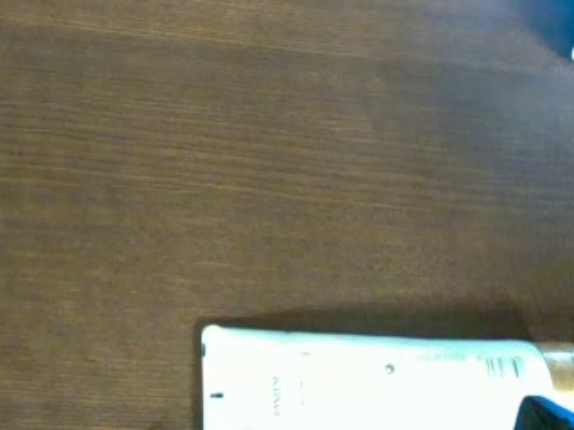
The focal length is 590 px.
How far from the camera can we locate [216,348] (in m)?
0.331

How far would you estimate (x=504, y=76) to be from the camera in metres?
0.426

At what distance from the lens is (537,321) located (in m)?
0.386

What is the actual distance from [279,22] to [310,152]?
95 millimetres

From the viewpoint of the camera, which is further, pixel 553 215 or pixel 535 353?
pixel 553 215

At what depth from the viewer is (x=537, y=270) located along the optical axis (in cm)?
39.4

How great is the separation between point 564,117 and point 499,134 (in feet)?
0.170

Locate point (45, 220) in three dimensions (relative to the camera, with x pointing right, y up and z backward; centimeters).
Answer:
(-14.6, -0.3, -34.0)

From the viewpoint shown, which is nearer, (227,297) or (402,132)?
(227,297)

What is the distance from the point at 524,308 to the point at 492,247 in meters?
0.043

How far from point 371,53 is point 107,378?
274mm

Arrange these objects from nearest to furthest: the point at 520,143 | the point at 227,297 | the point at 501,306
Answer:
1. the point at 227,297
2. the point at 501,306
3. the point at 520,143

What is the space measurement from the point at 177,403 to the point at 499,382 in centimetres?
18.6

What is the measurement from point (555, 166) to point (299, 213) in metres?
0.182

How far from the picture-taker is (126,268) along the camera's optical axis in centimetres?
34.3

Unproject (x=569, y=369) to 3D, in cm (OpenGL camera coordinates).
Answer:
(16.6, -9.2, -35.9)

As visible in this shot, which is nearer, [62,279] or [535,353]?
[62,279]

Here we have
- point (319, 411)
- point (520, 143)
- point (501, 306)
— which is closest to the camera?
point (319, 411)

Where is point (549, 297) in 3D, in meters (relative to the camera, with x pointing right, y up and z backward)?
(0.168, -0.054, -0.391)

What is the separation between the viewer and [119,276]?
34.1 cm

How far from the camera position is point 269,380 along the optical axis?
320 mm

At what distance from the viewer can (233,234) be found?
361 millimetres

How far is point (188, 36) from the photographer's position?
38.8 centimetres
